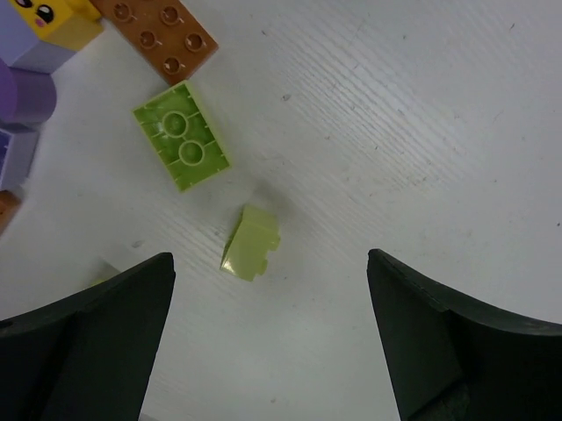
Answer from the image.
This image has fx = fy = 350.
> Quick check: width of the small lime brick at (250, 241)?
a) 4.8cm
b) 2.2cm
b)
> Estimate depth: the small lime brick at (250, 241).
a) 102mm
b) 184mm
b)
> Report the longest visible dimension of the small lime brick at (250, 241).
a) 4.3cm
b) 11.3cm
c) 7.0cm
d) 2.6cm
a)
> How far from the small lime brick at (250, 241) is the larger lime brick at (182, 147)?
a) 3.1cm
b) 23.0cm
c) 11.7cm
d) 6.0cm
d)
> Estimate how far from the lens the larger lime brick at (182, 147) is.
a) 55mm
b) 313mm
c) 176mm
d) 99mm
c)
